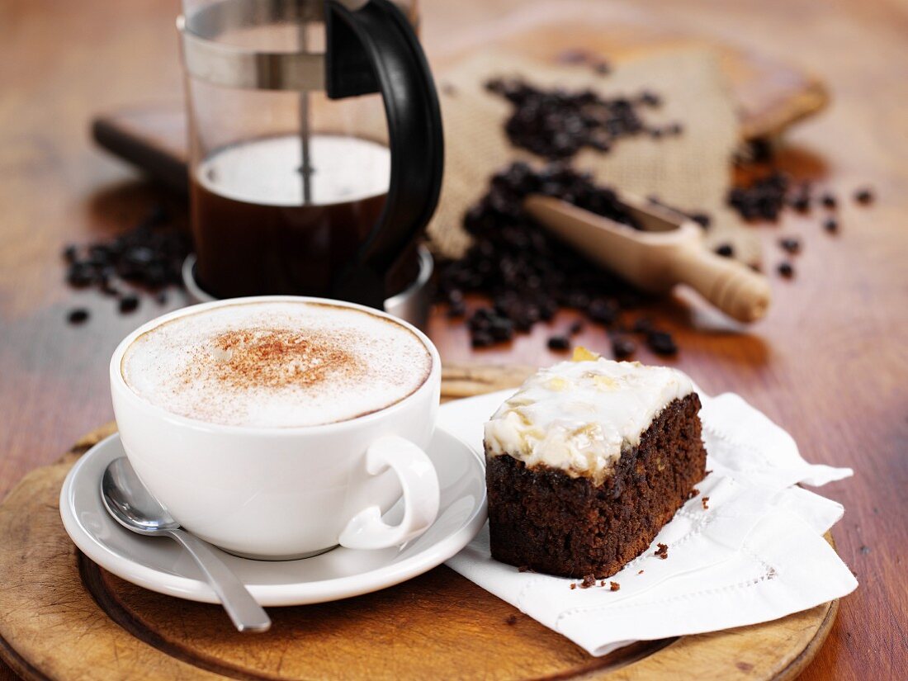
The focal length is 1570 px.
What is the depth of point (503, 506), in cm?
57.6
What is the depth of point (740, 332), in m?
0.846
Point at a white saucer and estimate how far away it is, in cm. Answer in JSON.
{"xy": [281, 574], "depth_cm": 56.3}
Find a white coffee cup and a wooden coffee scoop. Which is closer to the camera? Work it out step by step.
White coffee cup: pixel (287, 465), depth ≈ 53.6 cm
Wooden coffee scoop: pixel (656, 253), depth ≈ 85.6 cm
Compare the depths: 53.6 < 85.6
Closer: white coffee cup
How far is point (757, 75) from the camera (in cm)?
116.4
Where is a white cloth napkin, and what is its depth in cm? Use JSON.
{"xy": [704, 543], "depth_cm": 59.2}
